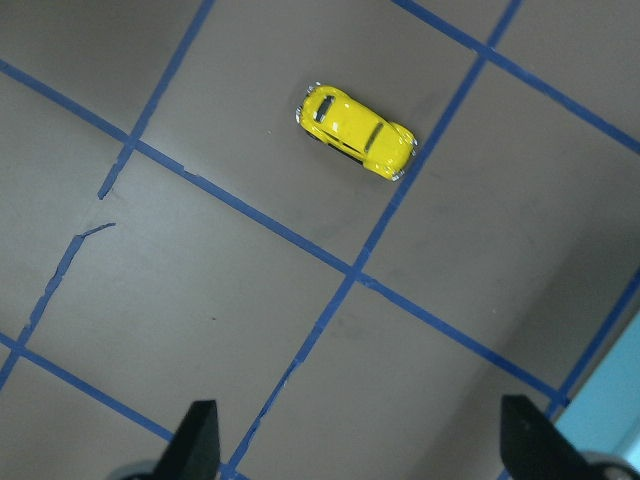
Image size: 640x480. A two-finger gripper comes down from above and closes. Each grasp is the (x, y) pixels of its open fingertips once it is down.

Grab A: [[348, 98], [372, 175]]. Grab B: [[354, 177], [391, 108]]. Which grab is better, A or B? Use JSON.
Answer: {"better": "B", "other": "too_narrow"}

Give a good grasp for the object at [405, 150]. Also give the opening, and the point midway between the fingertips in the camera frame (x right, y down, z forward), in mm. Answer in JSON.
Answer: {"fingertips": [[337, 164], [373, 101]], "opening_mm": 66, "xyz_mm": [31, -99, 433]}

